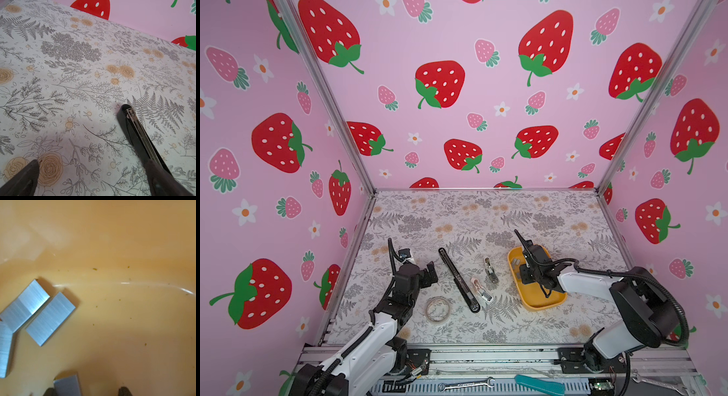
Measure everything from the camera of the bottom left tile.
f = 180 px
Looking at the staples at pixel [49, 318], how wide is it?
1.2 centimeters
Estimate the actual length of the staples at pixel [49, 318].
2.6 centimeters
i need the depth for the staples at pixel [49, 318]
9.7 centimeters
